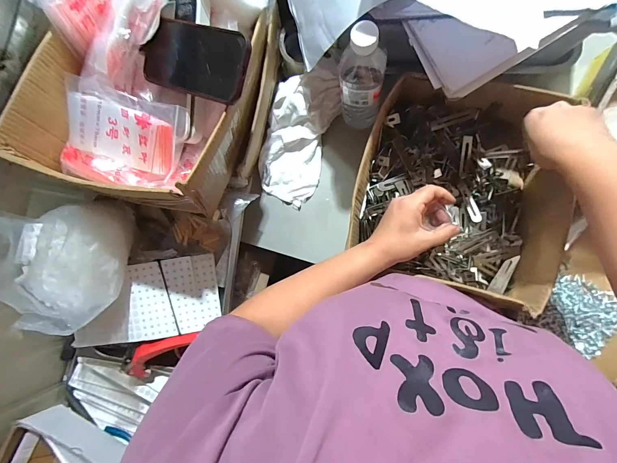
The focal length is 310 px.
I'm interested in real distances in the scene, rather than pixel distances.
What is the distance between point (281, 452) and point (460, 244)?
0.438 meters

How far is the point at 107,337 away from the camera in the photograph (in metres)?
0.534

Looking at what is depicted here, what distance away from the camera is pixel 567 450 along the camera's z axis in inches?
7.36

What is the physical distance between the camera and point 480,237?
0.505 m

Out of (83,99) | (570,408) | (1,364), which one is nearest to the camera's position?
(570,408)

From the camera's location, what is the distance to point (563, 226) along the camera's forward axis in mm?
413

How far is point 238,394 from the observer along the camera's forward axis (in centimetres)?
21.3

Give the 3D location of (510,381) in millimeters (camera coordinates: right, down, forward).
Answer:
(147, 109, 229)

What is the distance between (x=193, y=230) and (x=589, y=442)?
528 mm

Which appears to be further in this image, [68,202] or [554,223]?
[68,202]

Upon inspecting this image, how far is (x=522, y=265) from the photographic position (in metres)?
0.479

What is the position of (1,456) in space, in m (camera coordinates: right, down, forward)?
(-0.499, 0.365, 0.511)

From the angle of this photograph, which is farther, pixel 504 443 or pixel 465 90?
pixel 465 90

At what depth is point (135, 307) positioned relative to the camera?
1.685ft

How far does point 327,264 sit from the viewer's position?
1.359ft

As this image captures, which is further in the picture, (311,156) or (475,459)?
(311,156)

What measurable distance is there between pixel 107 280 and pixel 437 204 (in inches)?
18.94

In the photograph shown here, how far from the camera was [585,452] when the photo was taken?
18.6cm

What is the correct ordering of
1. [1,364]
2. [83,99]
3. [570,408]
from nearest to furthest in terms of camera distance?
[570,408]
[83,99]
[1,364]

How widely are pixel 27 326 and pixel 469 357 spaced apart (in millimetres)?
448

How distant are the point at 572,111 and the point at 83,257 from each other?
645mm

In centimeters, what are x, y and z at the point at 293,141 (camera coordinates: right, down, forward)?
(-2.8, -16.5, 57.7)

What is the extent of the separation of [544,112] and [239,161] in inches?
16.00
